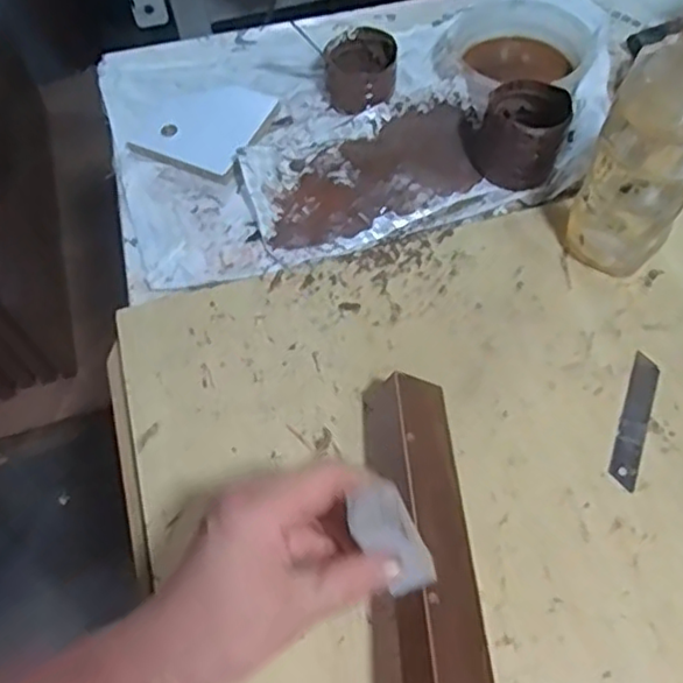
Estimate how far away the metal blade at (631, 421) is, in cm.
48.5
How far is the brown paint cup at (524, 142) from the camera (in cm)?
59.0
